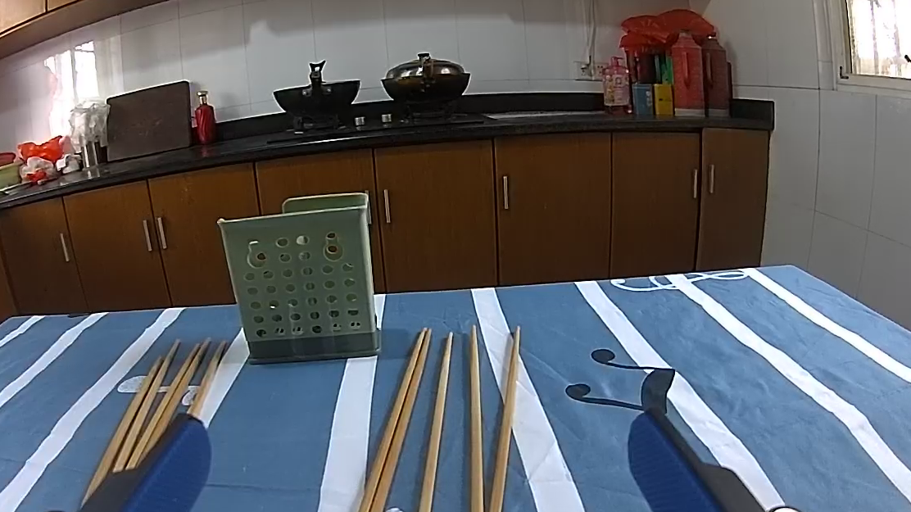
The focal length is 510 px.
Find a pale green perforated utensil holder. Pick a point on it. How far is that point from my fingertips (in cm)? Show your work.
Where the fingertips would meet: pixel (426, 417), depth ≈ 12.9 cm
Pale green perforated utensil holder: pixel (299, 267), depth ≈ 44.0 cm
Ahead = object depth − fingertip depth = 44.0 − 12.9 = 31.1 cm
Right of the fingertips ≈ -11.1 cm
Down from the fingertips ≈ -4.6 cm
Straight-line distance = √(ahead² + right² + down²) = √(31.1² + (-11.1)² + (-4.6)²) = 33.3 cm
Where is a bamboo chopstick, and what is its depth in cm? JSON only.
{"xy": [513, 364], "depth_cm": 43.8}
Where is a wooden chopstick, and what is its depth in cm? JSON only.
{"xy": [390, 426], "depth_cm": 35.9}
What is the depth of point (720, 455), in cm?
29.0
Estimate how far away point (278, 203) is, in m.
1.559
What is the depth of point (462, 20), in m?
1.942
